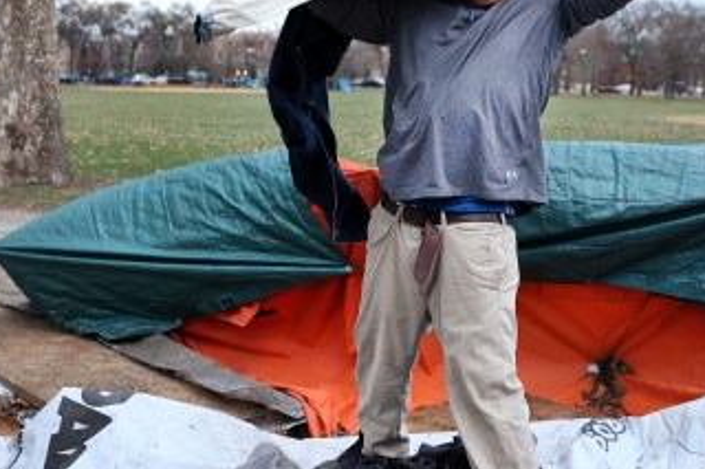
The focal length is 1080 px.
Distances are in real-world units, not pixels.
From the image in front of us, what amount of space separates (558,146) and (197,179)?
69.4 inches

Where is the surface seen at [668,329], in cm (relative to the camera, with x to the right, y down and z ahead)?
(147, 44, 503)

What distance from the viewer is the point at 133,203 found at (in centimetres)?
532

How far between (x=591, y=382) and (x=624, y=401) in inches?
6.9

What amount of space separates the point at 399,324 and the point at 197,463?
0.94 metres

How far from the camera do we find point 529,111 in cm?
332

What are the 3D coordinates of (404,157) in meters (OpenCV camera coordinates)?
(0.16, -0.24, 3.35)

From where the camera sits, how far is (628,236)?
190 inches

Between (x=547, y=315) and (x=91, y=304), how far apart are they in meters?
2.17

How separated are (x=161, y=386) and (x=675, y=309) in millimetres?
2367

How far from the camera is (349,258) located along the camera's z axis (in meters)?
5.05

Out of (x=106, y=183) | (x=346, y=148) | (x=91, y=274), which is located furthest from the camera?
(x=346, y=148)

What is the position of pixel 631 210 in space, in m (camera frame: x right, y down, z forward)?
(1.25, -0.11, 4.84)

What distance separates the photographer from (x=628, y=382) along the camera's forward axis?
5081mm

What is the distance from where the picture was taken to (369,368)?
3617 mm

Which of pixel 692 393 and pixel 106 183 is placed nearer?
pixel 692 393

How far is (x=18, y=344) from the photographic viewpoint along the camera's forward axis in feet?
16.6

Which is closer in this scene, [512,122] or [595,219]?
[512,122]

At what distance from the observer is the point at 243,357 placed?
5.15 meters

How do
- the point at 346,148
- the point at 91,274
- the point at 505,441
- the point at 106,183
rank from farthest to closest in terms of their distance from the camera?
the point at 346,148
the point at 106,183
the point at 91,274
the point at 505,441

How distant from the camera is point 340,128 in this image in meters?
30.4

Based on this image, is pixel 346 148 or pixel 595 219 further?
pixel 346 148

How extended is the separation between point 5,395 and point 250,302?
3.85 ft
